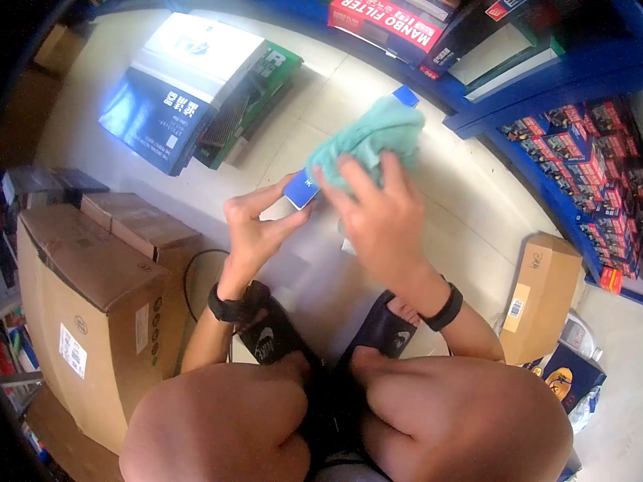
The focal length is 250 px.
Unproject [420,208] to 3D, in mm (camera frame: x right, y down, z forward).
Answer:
(97, -33, 230)

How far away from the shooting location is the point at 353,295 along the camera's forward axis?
514 mm

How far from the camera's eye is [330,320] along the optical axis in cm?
52.7

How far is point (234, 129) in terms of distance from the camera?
0.376m

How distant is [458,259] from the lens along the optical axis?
1.769 feet

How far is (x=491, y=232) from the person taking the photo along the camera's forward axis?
1.715 ft

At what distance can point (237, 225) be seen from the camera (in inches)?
10.46

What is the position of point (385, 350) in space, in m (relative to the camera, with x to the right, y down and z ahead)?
(0.133, 0.237, 0.484)

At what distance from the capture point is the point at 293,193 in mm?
278

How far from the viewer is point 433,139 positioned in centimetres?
49.6

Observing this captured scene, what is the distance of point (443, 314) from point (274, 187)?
10.28 inches

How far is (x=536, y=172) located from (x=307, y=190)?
21.40 inches

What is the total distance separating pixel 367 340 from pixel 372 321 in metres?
0.047

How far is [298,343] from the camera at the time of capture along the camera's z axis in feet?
1.745

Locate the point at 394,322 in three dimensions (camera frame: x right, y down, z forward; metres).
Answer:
(0.152, 0.172, 0.487)

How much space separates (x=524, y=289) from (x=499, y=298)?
0.264ft
